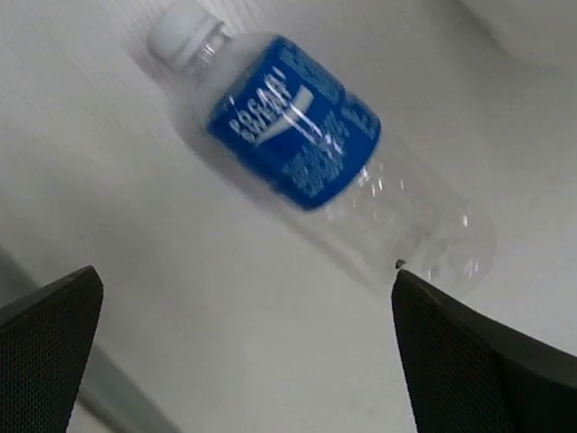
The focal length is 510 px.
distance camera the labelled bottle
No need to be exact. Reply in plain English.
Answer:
Close to 305 mm.
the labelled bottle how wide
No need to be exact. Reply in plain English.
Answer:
Approximately 60 mm.
